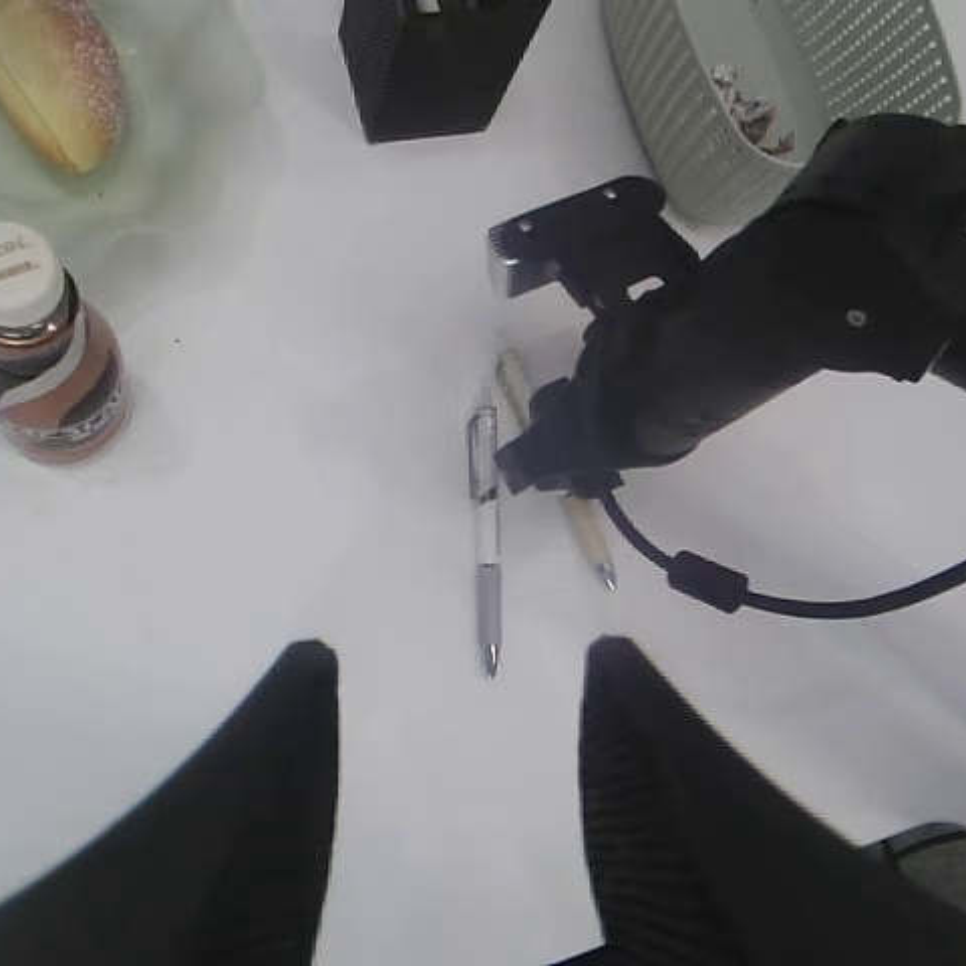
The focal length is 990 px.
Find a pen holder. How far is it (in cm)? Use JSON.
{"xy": [431, 61], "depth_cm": 48.4}
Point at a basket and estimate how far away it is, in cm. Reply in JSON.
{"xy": [826, 59], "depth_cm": 61.7}
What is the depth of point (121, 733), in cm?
44.5
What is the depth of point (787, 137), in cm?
58.7
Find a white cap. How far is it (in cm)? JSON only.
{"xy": [11, 280], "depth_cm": 32.2}
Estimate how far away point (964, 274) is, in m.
0.27
